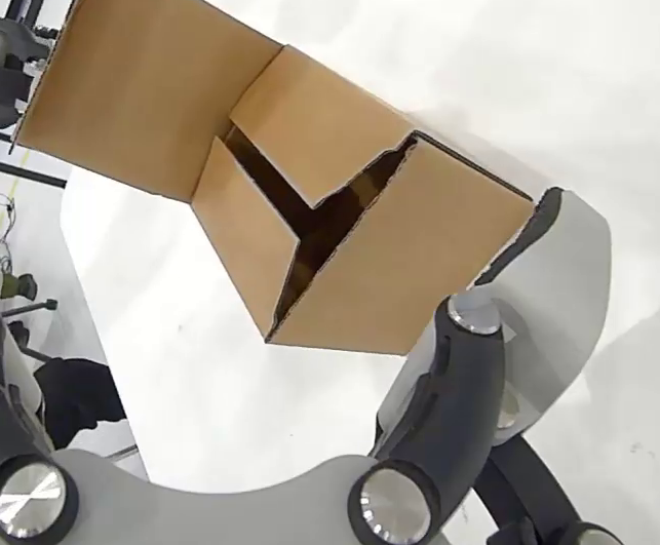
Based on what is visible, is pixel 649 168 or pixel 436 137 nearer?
pixel 649 168

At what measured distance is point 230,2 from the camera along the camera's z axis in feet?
1.208

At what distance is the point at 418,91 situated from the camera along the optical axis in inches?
9.46

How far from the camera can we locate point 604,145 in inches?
7.26

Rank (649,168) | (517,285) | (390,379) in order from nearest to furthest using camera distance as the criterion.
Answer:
1. (517,285)
2. (649,168)
3. (390,379)

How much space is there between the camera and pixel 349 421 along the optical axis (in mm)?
247

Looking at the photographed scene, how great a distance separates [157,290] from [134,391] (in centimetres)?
7.7

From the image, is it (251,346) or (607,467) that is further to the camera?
(251,346)

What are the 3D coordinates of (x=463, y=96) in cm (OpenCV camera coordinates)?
(5.9, -7.8, 22.4)

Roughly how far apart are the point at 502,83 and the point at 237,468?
239 mm

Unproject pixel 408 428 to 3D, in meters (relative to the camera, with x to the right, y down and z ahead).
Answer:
(0.010, 0.021, 0.075)

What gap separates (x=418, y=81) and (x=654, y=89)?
3.93 inches

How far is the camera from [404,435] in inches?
2.92

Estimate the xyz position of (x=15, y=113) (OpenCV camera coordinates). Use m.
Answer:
(-0.143, -0.069, 0.194)

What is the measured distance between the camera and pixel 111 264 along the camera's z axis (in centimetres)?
45.2

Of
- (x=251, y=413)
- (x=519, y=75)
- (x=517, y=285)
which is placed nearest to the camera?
(x=517, y=285)

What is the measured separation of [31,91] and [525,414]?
21.0 centimetres

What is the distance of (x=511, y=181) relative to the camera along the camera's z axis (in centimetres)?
20.6

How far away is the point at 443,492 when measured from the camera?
7.3 cm

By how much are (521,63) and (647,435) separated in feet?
0.454

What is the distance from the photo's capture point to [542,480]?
9.8 centimetres
